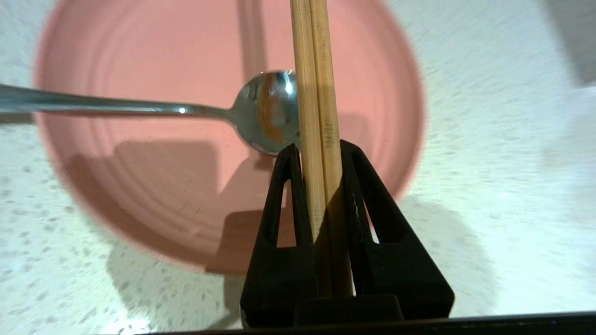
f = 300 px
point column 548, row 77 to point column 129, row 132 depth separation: 9.9 centimeters.
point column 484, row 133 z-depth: 22.1 centimeters.
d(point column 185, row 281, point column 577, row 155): 30.0 centimeters.
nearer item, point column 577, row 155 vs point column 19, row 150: Point column 19, row 150.
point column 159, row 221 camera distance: 14.5 centimeters.
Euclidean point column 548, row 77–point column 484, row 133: 10.0 centimeters.
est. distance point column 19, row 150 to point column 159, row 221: 8.1 centimeters.
